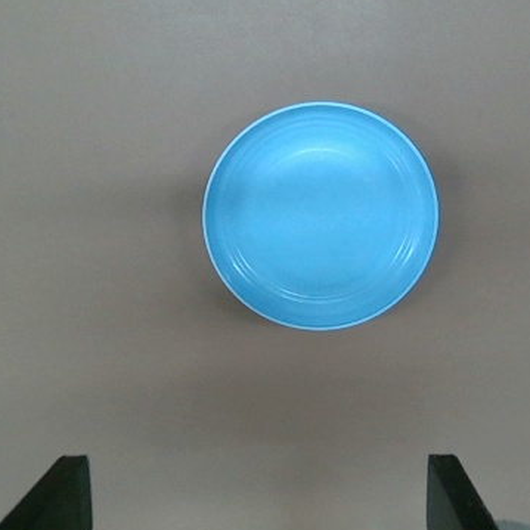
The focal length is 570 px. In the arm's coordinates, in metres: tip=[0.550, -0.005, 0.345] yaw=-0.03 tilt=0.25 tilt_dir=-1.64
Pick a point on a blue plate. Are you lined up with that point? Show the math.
Blue plate: pixel (319, 200)
Spot straight below the gripper: (287, 190)
Offset right in the image ≈ 0.027 m
Offset up in the image ≈ -0.008 m
Image right, in the arm's axes = (cos(yaw), sin(yaw)) = (cos(-0.03), sin(-0.03)) = (1.000, -0.030)
Image up, in the arm's axes = (-sin(yaw), cos(yaw)) = (0.030, 1.000)
Move = offset right × image right + offset up × image up = 0.027 × (1.000, -0.030) + (-0.008) × (0.030, 1.000) = (0.027, -0.009) m
Goal = tip + move = (0.550, -0.005) + (0.027, -0.009) = (0.577, -0.014) m
Length of the move = √(0.027² + (-0.009)²) = 0.028 m
Lined up (within 0.02 m)? 0.028 ≥ 0.02, so no
